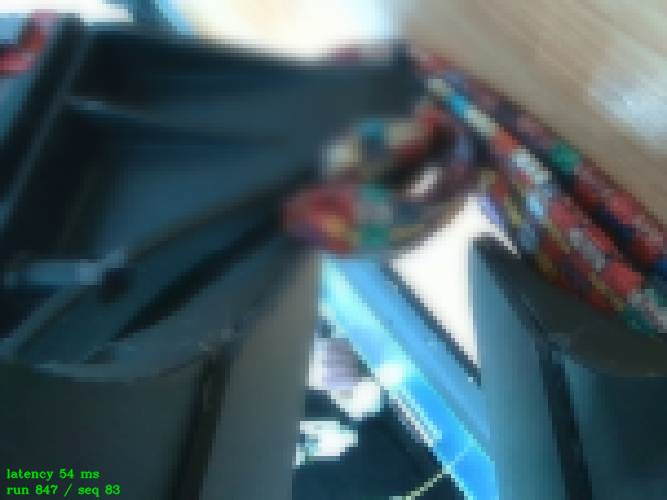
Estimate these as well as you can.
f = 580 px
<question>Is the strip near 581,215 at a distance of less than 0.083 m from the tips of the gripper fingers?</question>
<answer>Yes</answer>
